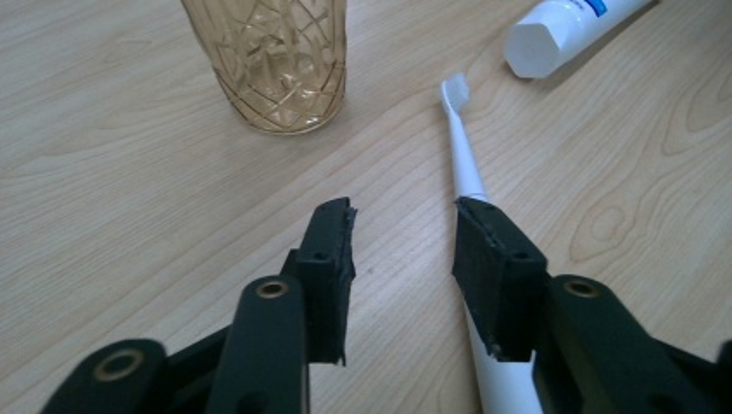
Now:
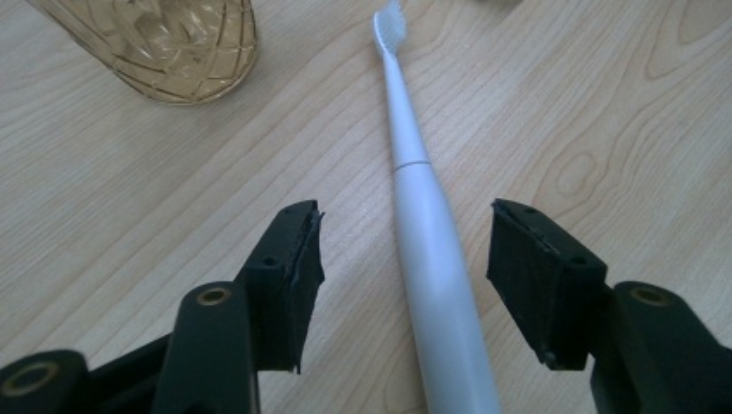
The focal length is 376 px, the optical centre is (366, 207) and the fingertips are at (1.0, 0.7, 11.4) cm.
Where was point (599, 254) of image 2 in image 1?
[632, 292]
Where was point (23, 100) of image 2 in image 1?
[147, 118]
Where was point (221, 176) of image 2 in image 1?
[304, 193]
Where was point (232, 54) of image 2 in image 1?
[327, 98]
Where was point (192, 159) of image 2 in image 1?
[281, 177]
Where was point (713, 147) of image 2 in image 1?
[726, 213]
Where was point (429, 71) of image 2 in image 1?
[482, 130]
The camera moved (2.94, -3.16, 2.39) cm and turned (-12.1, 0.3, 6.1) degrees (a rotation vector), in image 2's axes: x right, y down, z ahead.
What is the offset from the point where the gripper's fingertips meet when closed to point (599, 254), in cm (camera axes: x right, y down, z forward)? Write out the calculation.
Match in image 1: (632, 292)
Lens distortion: small
With the camera's turn undone = (632, 292) rotated by (12.1, -0.3, -6.1) degrees = (628, 183)
Parallax in y = 183 - 254 = -71 px
Pixels from centre = 183 - 207 = -24 px
Depth = (focal length * move down - pixels from centre * move ahead) / parallax = (376 * (-3.16) - (-24) * 2.39) / (-71) = (-1188.16 - (-57.36)) / (-71) = -1130.8 / (-71) = 15.9 cm
Right of the camera = (x - centre x) * depth / focal length = (599 - 366) * 15.9 / 376 = 9.9 cm
Down from the camera = (y - centre y) * depth / focal length = (254 - 207) * 15.9 / 376 = 2.0 cm
From the fingertips = (right, down, depth) - fingertips = (9.9, 2.0, 15.9) - (1.0, 0.7, 11.4) = (8.9, 1.3, 4.5) cm
If I closed now, would that point be between the fingertips? no
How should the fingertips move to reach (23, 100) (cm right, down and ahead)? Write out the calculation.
Match in image 1: (147, 118)
Lens distortion: small
With the camera's turn undone = (147, 118) rotated by (12.1, -0.3, -6.1) degrees = (116, 55)
Parallax in x = 116 - 23 = 93 px
Pixels from centre = 116 - 366 = -250 px
Depth = (focal length * move right - pixels from centre * move ahead) / parallax = (376 * 2.94 - (-250) * 2.39) / 93 = (1105.44 - (-597.5)) / 93 = 1702.94 / 93 = 18.3 cm
Right of the camera ≈ -16.9 cm
Down from the camera ≈ -5.3 cm
From the fingertips = (right, down, depth) - fingertips = (-16.9, -5.3, 18.3) - (1.0, 0.7, 11.4) = (-17.9, -6.0, 6.9) cm
If I closed now, would that point be between the fingertips? no
